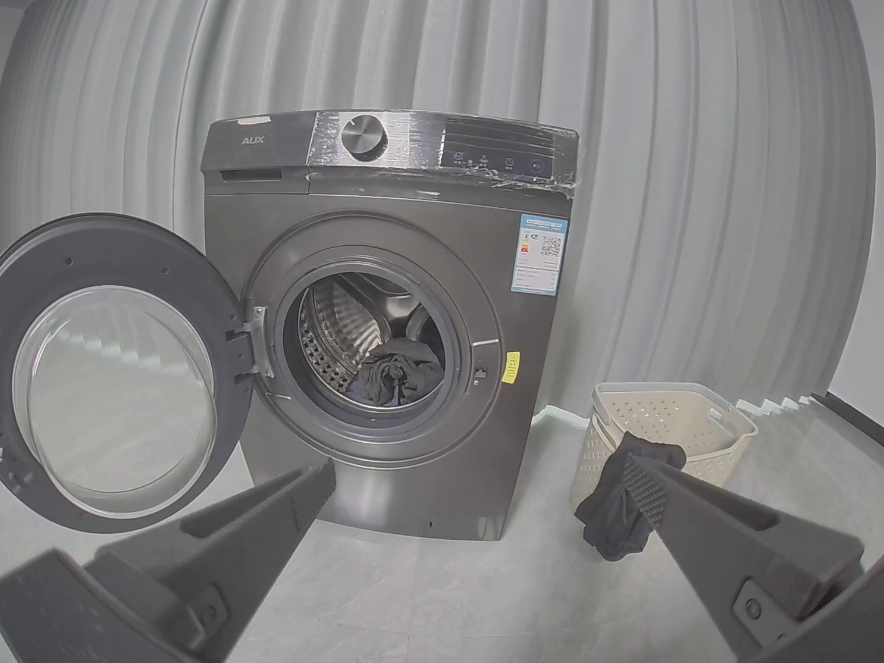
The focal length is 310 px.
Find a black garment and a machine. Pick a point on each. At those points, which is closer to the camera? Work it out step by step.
Black garment: pixel (404, 369), depth ~ 63.9 cm
Machine: pixel (360, 236), depth ~ 43.5 cm
Depths: 43.5 < 63.9
Closer to the camera: machine
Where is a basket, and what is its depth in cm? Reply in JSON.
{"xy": [689, 417], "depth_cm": 75.3}
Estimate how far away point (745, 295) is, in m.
1.063
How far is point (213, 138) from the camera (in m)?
0.372
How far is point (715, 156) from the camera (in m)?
0.879
